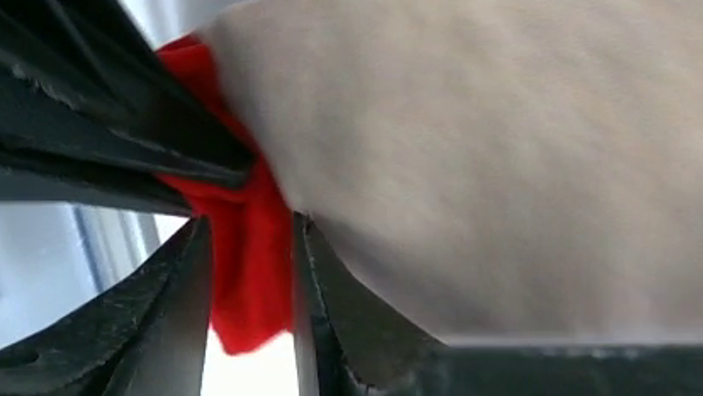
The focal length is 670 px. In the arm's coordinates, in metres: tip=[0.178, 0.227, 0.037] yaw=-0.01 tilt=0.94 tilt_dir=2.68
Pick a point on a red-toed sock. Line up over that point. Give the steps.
Red-toed sock: at (250, 220)
Going straight down, the gripper lands at: (306, 206)
Offset right in the picture ~ -0.011 m
Offset up in the picture ~ -0.007 m
Picture right, in the arm's axes = (cos(yaw), sin(yaw)) = (cos(-0.01), sin(-0.01)) = (1.000, -0.010)
Picture up, in the arm's axes = (-sin(yaw), cos(yaw)) = (0.010, 1.000)
Move = offset right * picture right + offset up * picture up = -0.011 * (1.000, -0.010) + (-0.007) * (0.010, 1.000) = (-0.011, -0.007) m
Target = tip + move = (0.178, 0.227) + (-0.011, -0.007) = (0.167, 0.220) m
Length of the move = sqrt((-0.011)**2 + (-0.007)**2) = 0.013 m
Lined up before the move (within 0.02 m)? 0.013 < 0.02, so yes
